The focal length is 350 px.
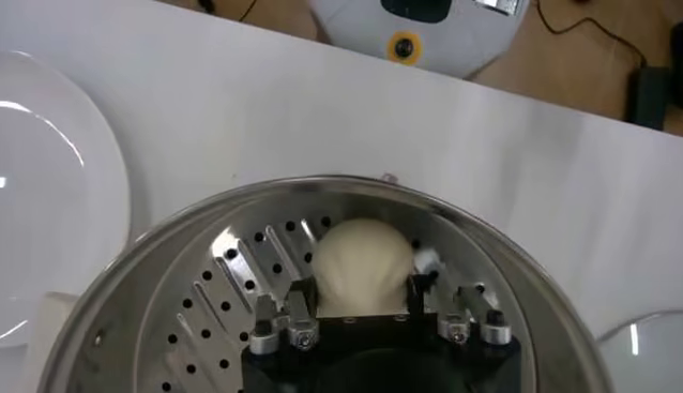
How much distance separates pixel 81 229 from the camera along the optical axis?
0.39m

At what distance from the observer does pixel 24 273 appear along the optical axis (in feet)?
1.28

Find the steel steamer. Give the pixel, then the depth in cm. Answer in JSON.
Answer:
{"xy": [160, 278], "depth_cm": 22.2}

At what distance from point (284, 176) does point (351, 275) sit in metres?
0.19

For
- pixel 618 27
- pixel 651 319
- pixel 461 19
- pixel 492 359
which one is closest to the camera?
pixel 492 359

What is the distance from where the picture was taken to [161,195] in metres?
0.39

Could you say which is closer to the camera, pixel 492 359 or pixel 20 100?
pixel 492 359

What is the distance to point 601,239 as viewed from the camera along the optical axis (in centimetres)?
37.9

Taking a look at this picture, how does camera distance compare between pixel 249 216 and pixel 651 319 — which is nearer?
pixel 249 216

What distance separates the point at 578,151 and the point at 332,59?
11.12 inches

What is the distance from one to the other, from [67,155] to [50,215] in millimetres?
70

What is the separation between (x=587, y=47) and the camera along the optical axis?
1.09 meters

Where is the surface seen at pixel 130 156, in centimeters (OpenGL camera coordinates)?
(-23.0, 4.3, -38.3)

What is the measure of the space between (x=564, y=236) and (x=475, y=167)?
0.407ft

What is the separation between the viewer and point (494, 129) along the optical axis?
37.7 cm

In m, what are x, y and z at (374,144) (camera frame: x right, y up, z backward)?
(0.035, 0.056, -0.381)

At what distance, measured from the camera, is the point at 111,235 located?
37.9cm

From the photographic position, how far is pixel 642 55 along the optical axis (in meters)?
1.09
